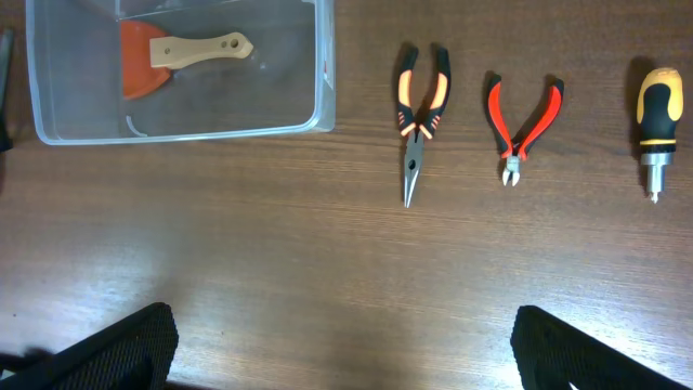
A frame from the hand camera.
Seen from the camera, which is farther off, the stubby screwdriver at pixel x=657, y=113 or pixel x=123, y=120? pixel x=123, y=120
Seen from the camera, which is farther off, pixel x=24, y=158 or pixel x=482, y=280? pixel x=24, y=158
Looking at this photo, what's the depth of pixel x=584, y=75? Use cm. about 34.4 centimetres
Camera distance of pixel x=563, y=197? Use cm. about 35.3 centimetres
